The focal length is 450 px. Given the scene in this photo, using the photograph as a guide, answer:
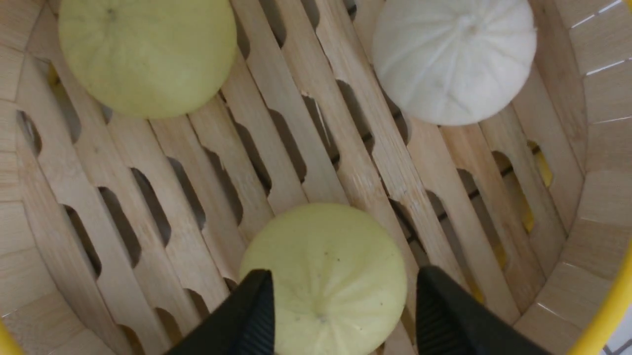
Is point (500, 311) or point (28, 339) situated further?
point (500, 311)

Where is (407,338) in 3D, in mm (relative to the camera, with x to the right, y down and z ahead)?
(32, 59, 173)

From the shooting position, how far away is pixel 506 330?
84 millimetres

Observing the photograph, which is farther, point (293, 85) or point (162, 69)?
point (293, 85)

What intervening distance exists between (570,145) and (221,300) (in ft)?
0.462

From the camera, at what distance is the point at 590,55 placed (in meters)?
0.155

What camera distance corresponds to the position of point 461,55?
13.3cm

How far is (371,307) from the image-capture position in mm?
132

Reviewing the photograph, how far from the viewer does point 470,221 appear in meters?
0.170

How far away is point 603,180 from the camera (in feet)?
0.508

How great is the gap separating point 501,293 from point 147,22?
153 millimetres

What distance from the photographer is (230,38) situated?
0.150 meters

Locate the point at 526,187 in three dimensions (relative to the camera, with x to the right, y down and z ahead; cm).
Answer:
(7.6, 0.1, 17.0)

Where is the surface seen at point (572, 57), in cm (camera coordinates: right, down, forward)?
(8.8, -4.6, 16.1)

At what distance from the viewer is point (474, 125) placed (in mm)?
169

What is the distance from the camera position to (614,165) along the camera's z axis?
151mm

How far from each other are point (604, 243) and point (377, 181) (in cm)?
7.8

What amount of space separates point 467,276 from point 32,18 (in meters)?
0.185

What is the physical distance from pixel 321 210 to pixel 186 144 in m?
0.058

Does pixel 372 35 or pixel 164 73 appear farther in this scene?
pixel 372 35

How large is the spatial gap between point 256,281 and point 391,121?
0.088 meters
